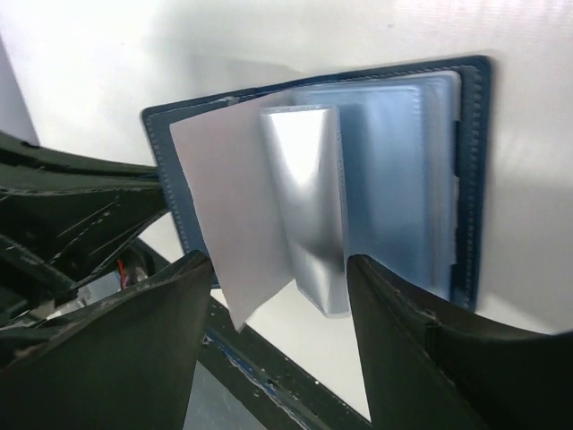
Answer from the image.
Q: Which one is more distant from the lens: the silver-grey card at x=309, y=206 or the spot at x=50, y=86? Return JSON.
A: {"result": "spot at x=50, y=86"}
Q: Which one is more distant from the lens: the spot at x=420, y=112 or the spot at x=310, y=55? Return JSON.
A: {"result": "spot at x=310, y=55"}
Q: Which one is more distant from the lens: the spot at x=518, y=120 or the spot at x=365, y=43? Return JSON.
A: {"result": "spot at x=365, y=43"}
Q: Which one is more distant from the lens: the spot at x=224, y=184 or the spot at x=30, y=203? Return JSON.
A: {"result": "spot at x=30, y=203"}
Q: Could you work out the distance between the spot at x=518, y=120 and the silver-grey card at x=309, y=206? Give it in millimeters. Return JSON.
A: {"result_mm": 76}
